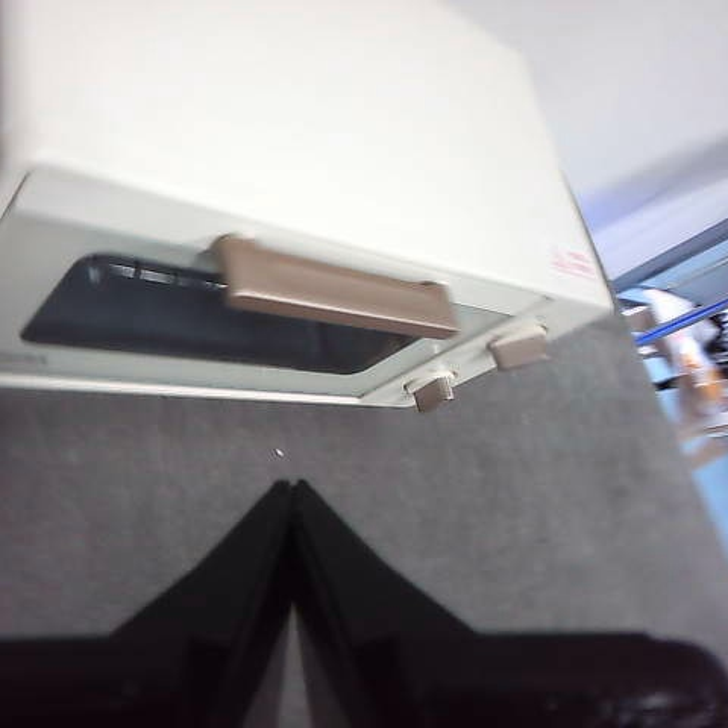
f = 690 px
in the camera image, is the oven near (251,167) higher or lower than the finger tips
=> In the camera image, the oven near (251,167) appears higher than the finger tips.
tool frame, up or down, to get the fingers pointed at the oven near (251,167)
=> It's up in the gripper's frame.
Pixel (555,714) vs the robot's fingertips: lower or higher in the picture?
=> In the picture, pixel (555,714) appears lower than the robot's fingertips.
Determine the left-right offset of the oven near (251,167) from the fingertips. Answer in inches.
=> For the oven near (251,167): 0.7 in left.
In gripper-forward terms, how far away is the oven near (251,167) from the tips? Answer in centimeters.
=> 17.5 cm.
